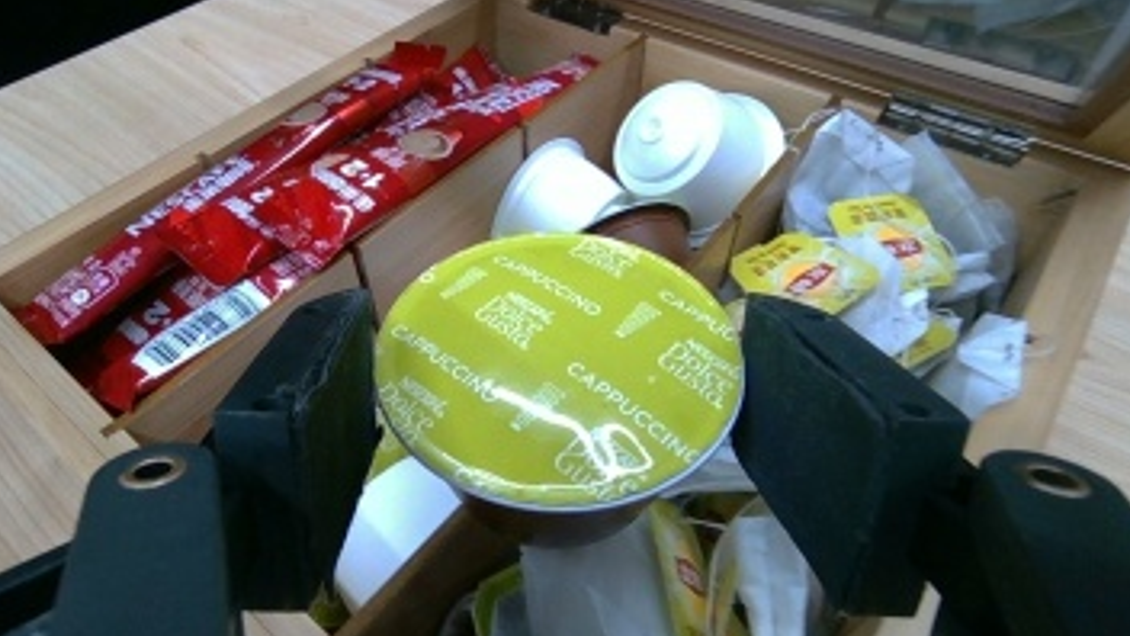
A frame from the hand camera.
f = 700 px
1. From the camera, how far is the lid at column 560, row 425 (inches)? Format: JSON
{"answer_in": 3.1}
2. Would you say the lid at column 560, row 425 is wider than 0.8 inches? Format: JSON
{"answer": true}
